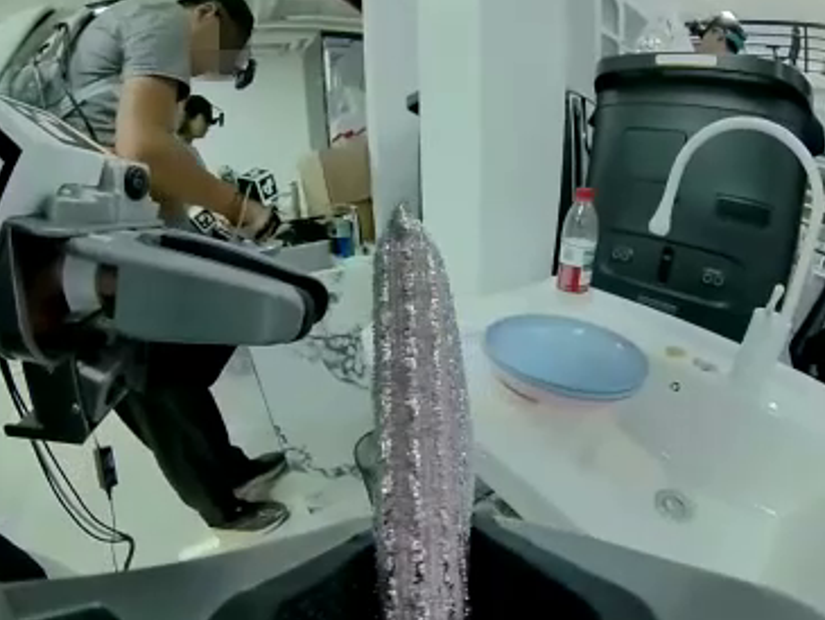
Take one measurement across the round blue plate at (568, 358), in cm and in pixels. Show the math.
Real span ≈ 24.6 cm
Opposite edges: (485, 352), (648, 366)
Span in pixels = √((648 - 485)² + (366 - 352)²) = 164 px
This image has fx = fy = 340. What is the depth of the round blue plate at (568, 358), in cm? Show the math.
Distance from the camera = focal length · real span / span in pixels = 340 · 24.6 / 164 = 51.0 cm
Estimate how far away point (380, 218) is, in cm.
152.5
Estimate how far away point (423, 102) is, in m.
0.665
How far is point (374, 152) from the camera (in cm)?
139.0
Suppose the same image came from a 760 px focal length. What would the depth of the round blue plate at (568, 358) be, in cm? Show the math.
Distance from the camera = focal length · real span / span in pixels = 760 · 24.6 / 164 = 114.0 cm
